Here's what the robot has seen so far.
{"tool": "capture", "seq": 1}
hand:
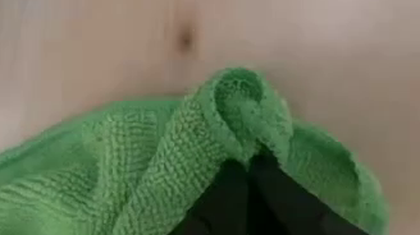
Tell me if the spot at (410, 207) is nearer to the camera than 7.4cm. No
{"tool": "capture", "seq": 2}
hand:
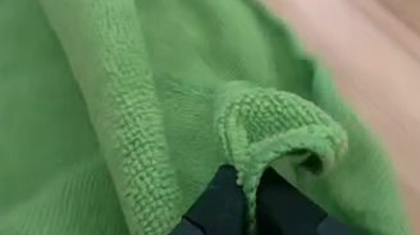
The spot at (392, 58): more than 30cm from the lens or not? No
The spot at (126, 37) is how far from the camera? 16.1cm
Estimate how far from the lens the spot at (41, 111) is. 17.8cm
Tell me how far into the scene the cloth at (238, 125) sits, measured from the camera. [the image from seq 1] 11.3cm
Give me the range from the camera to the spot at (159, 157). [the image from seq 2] 14.0cm
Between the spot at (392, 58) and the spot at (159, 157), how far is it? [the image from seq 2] 13.1cm
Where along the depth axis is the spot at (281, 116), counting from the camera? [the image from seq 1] 11.4cm
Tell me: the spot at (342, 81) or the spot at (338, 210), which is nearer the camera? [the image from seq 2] The spot at (338, 210)
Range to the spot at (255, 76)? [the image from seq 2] 18.9cm
